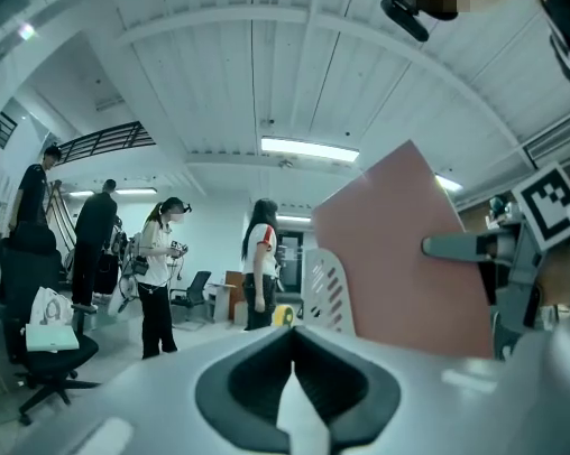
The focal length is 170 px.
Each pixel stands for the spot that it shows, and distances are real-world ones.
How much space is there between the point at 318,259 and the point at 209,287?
3202 mm

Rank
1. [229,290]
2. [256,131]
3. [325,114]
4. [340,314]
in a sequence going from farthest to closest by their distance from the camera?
[229,290]
[256,131]
[325,114]
[340,314]

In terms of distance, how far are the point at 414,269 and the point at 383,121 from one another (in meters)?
2.45

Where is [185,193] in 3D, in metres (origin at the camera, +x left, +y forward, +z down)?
(2.330, 3.669, -0.836)

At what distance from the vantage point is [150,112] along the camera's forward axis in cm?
157.8

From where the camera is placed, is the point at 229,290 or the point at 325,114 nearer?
the point at 325,114

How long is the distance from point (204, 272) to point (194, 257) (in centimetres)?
95.6

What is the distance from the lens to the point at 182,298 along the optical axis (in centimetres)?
244.6

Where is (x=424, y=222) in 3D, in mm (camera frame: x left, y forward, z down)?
(-180, 182, -10)

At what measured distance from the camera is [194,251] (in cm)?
334.8

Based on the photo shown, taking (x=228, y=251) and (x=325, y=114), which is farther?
(x=228, y=251)

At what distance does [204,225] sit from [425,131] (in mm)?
4284

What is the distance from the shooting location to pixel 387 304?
21.4 cm

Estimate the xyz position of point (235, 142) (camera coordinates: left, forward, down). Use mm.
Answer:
(764, 2443, -1312)

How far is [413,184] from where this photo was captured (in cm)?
19.7

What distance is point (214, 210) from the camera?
143.65 inches

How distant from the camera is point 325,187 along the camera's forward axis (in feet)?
11.87

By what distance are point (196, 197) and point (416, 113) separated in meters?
4.26

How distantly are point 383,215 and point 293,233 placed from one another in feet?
18.92

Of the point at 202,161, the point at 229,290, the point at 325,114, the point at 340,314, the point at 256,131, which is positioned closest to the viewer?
the point at 340,314

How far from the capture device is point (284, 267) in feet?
18.91

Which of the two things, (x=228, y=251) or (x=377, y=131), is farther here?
(x=228, y=251)

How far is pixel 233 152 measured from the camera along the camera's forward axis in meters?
2.67
